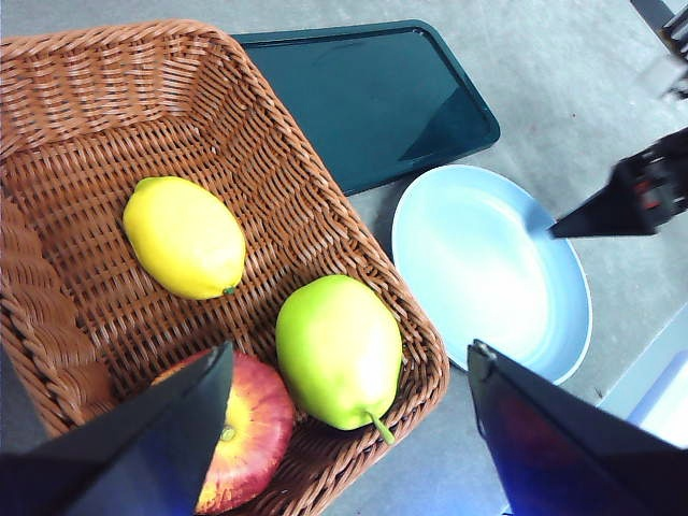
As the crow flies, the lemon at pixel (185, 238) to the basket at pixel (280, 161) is 10 cm.
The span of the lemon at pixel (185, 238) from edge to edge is 7 cm.
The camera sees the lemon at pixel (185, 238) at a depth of 26 cm.
